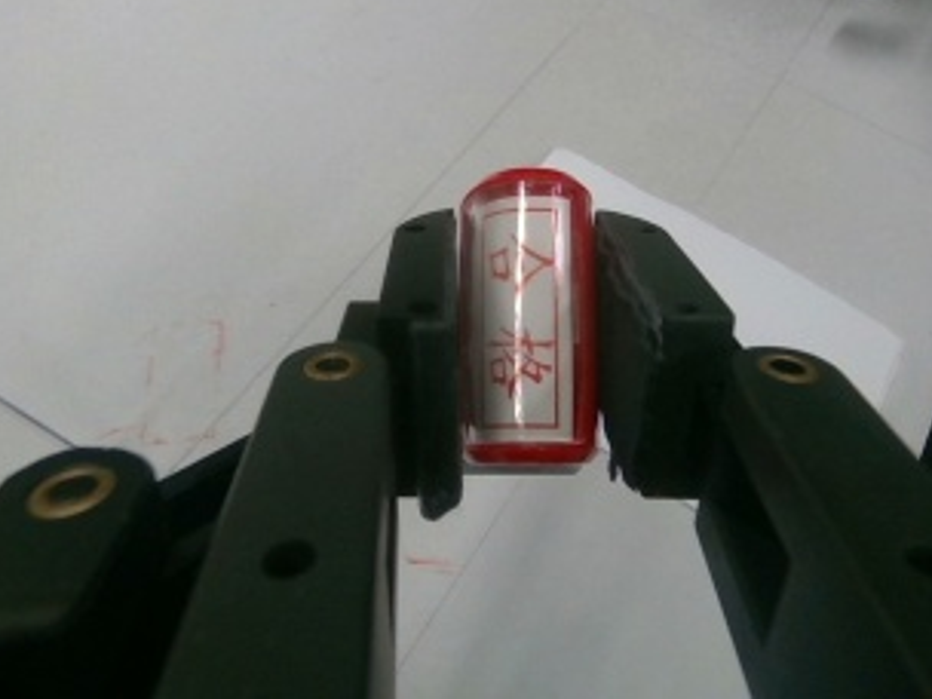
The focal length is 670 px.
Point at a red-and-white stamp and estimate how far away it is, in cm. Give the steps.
Location: (528, 320)
Endpoints: (525, 169), (530, 470)
Size in pixels = √((530 - 525)² + (470 - 169)²) = 301 px
True size ≈ 4.8 cm
Distance from the camera = focal length · true size / size in pixels = 670 · 4.8 / 301 = 10.7 cm
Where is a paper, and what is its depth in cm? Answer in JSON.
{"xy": [810, 292], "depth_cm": 25.2}
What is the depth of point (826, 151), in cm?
28.7
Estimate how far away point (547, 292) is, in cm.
10.4
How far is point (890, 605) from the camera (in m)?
0.049
